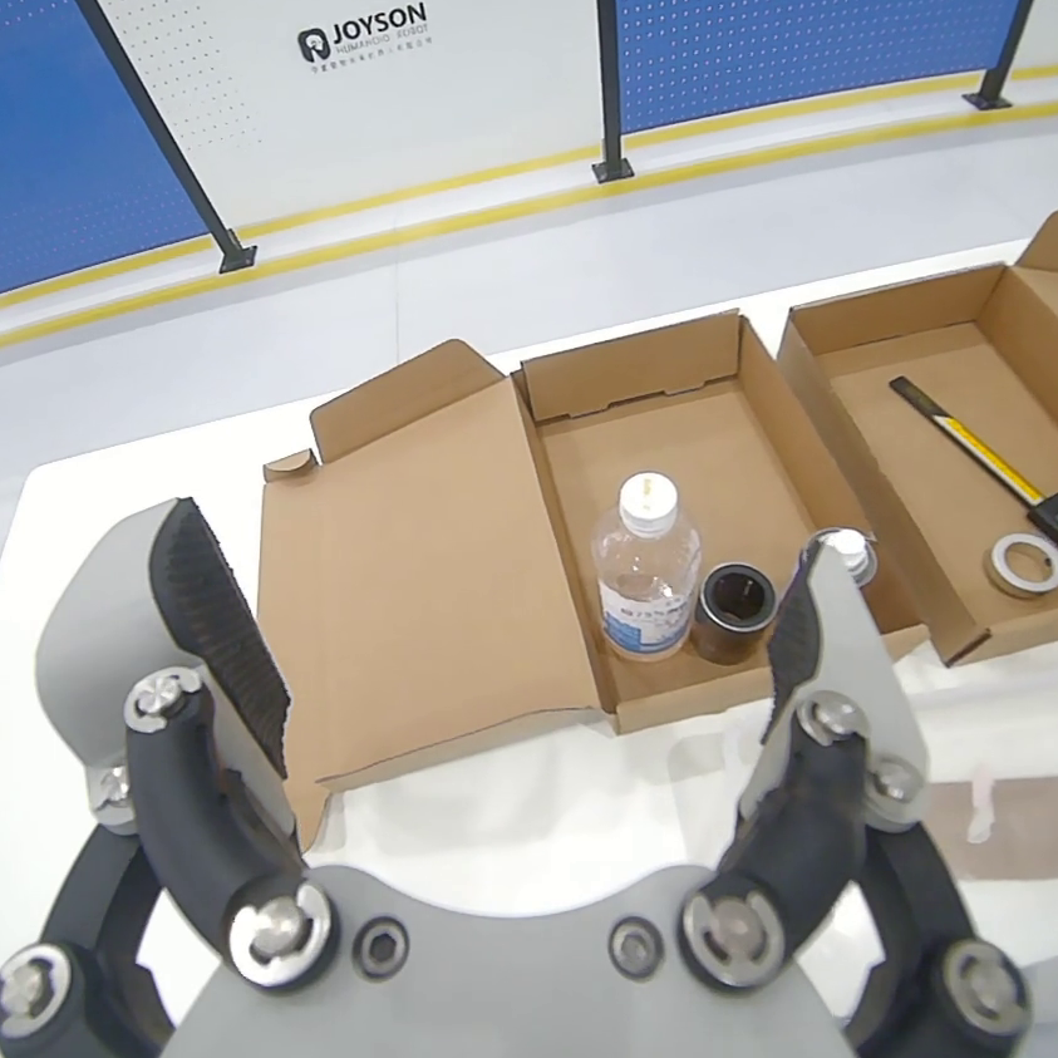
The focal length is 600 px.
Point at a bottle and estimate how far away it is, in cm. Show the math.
Pixel: (648, 545)
Edge pixels: (598, 574), (701, 559)
Span in the image = sqrt((701 - 598)**2 + (574 - 559)**2) = 104 px
True span ~ 6.2 cm
Distance = focal length * true span / span in the image = 600 * 6.2 / 104 = 35.8 cm
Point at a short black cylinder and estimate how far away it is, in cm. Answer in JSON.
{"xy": [737, 604], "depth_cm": 42.5}
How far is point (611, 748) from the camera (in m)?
0.430
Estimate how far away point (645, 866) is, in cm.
39.0
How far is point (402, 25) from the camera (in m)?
1.799
